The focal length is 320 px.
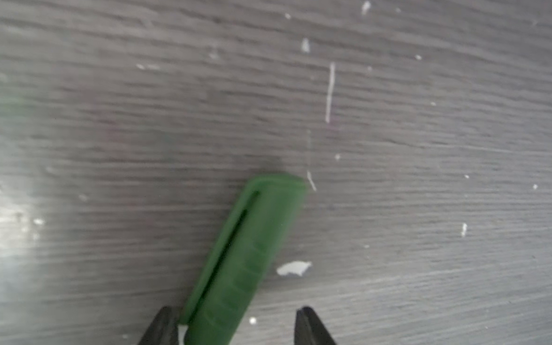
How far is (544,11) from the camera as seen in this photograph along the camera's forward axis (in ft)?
0.405

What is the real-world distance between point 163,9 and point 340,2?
49 mm

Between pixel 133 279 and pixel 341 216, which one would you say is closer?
pixel 133 279

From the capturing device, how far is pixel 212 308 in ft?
0.324

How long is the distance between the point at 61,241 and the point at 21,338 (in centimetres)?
2.9

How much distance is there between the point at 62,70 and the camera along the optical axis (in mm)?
64

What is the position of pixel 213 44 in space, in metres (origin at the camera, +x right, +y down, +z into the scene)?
(-0.016, -0.031, 0.076)

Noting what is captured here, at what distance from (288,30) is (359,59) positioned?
25 millimetres

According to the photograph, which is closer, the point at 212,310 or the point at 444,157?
the point at 212,310

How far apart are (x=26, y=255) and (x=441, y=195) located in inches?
5.57

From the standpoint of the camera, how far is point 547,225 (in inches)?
6.92

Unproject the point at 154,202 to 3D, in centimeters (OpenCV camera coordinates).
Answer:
(-3.4, 0.8, 8.4)

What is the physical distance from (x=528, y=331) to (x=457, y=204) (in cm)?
11.9

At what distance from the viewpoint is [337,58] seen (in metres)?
0.093

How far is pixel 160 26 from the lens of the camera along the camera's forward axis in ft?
0.229

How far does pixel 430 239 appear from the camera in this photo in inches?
5.55

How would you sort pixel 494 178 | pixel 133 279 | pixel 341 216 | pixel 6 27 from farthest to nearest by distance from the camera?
pixel 494 178 → pixel 341 216 → pixel 133 279 → pixel 6 27

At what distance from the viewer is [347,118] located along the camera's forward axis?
10.2 centimetres

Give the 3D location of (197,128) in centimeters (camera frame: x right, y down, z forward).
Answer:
(-2.1, -1.1, 8.2)

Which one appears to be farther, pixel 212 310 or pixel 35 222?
pixel 212 310

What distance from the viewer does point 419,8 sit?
10.0 centimetres

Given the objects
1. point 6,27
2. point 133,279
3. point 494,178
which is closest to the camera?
point 6,27
